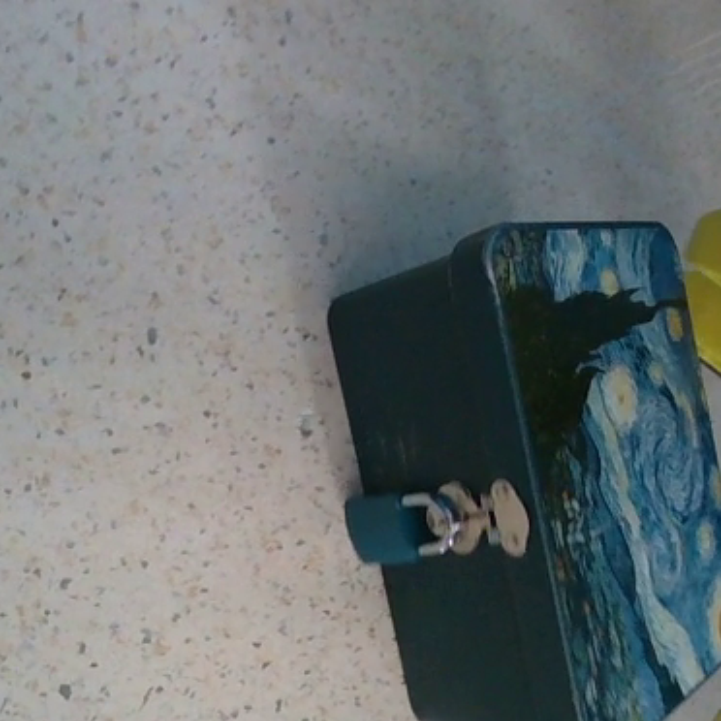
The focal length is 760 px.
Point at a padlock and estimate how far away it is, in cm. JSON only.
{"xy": [438, 526], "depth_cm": 24.3}
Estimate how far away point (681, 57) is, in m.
0.51
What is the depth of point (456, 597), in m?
0.25
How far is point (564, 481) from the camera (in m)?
0.23
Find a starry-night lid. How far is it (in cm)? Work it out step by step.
Location: (625, 464)
Opposite edges: (576, 226), (672, 707)
Size in pixels = sqrt((672 - 576)^2 + (707 - 226)^2) = 490 px
Actual size ≈ 16.9 cm
Distance = focal length * actual size / size in pixels = 760 * 16.9 / 490 = 26.2 cm
